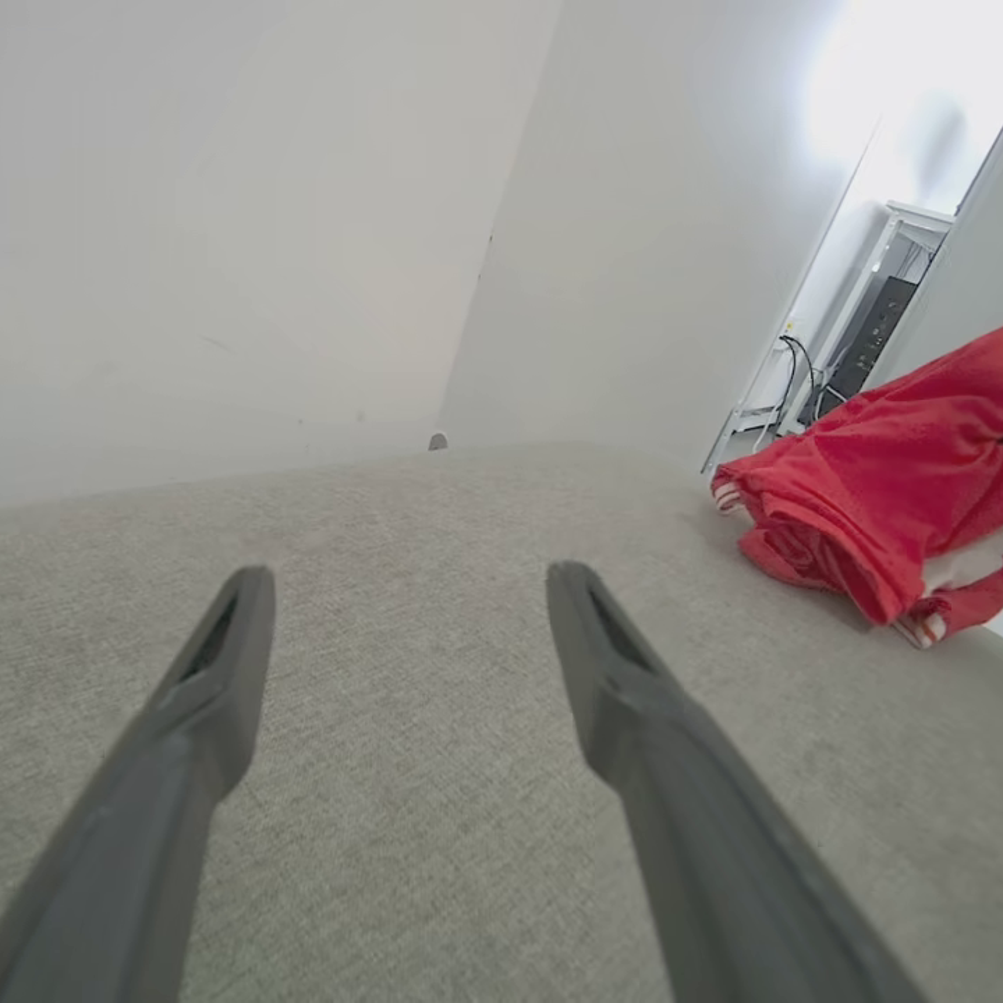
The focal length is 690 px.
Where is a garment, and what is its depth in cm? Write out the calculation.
Location: (899, 482)
Edge pixels: (858, 395), (975, 624)
Size in pixels = √((975 − 858)² + (624 − 395)²) = 257 px
Actual size ≈ 13.9 cm
Distance = focal length × actual size ÷ size in pixels = 690 × 13.9 ÷ 257 = 37.3 cm
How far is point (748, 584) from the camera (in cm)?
33.7
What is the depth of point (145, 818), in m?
0.066
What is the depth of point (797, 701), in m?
0.259
